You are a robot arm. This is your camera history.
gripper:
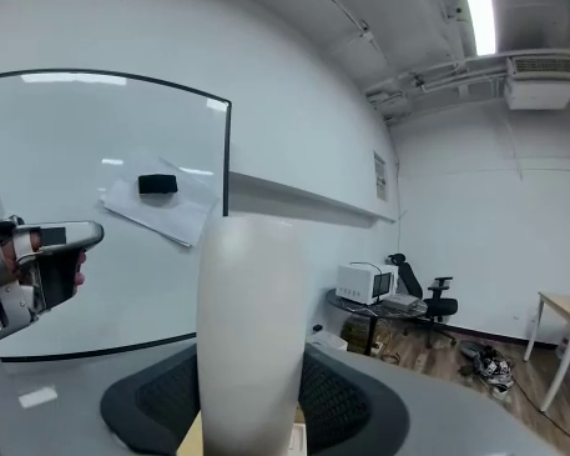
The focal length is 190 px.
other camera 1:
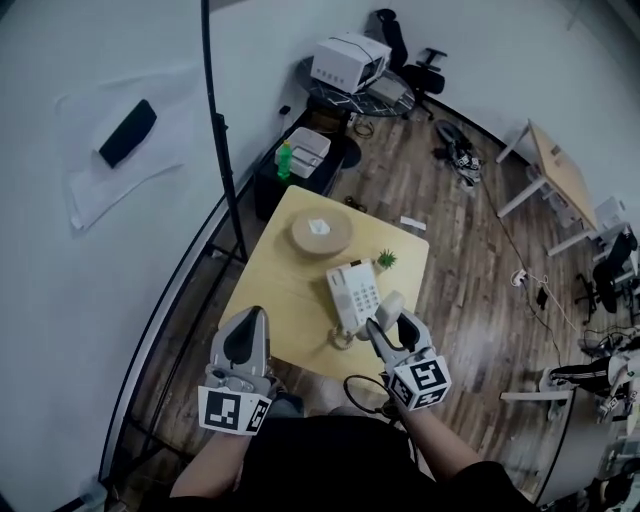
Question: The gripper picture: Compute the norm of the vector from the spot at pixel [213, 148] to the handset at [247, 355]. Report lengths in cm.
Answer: 70.7 centimeters

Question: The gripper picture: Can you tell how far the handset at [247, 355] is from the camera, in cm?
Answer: 6.3 centimeters

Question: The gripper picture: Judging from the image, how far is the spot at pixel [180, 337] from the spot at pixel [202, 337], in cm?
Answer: 61.5 centimeters

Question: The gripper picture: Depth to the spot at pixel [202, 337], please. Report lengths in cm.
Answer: 6.8 centimeters

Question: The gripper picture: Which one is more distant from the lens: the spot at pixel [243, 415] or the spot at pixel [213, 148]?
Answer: The spot at pixel [213, 148]

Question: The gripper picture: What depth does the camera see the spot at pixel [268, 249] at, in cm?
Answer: 7.6 centimeters

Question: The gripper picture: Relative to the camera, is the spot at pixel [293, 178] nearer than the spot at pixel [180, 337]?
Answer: No

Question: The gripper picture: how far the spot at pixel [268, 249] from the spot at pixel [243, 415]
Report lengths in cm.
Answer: 7.4 centimeters

